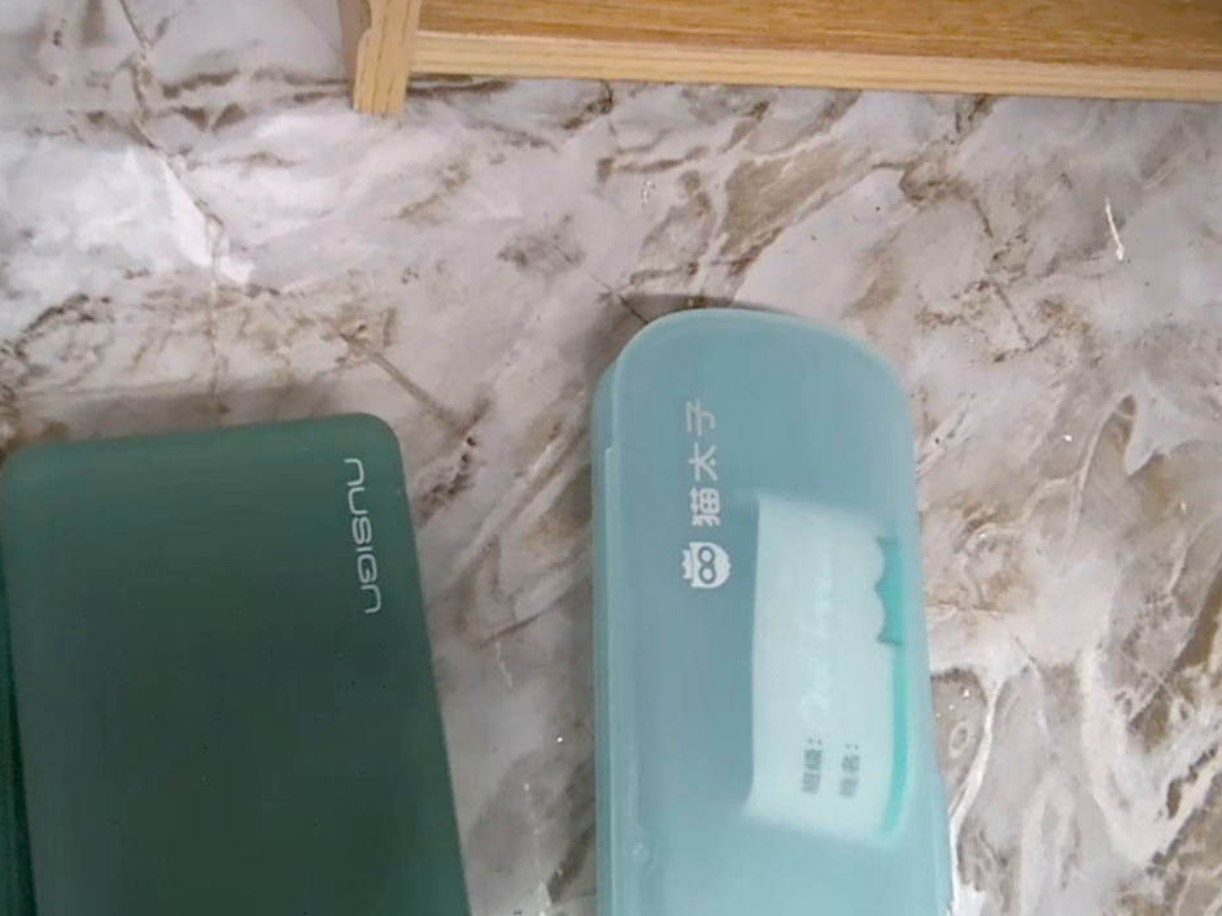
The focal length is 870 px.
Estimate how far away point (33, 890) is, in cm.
14.2
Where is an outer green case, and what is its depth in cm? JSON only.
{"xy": [226, 694], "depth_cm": 14.8}
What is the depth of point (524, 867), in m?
0.182
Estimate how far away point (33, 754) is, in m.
0.139
